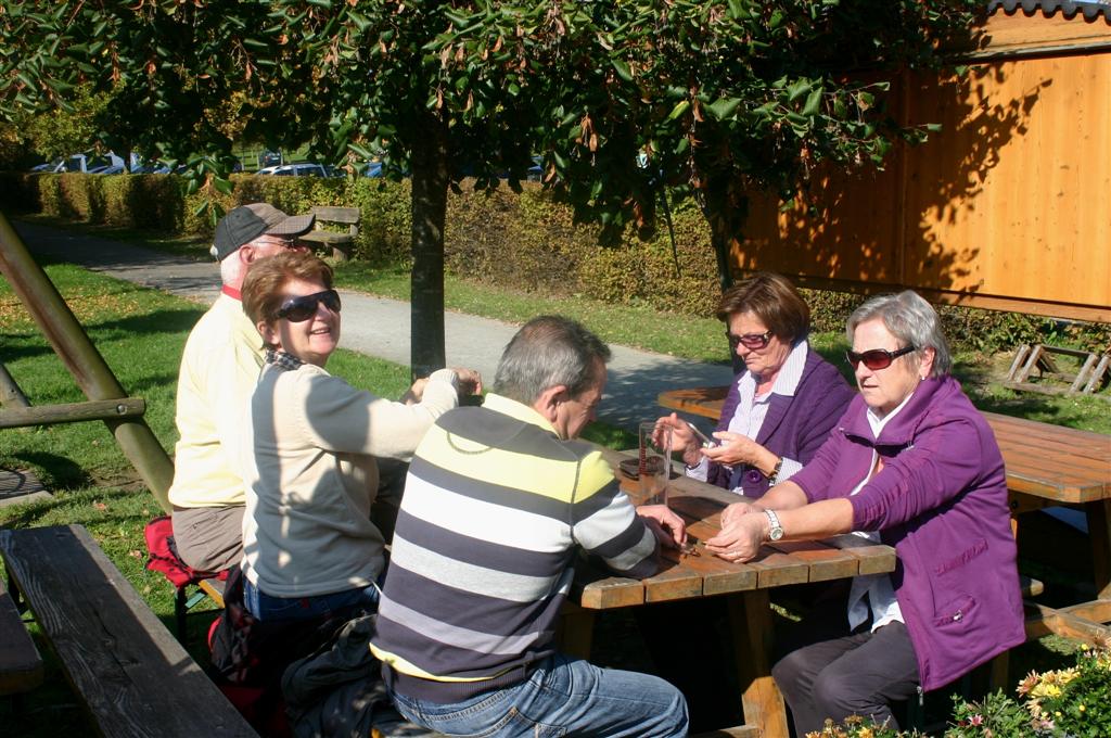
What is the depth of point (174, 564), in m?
4.109
